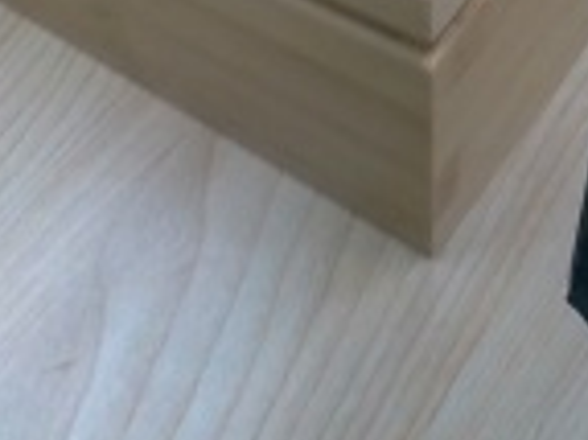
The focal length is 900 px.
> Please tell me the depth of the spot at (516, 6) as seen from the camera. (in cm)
15.6 cm
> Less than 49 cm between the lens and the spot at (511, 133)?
Yes
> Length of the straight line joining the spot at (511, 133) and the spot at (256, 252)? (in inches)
2.4 in
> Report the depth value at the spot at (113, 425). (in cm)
19.4 cm
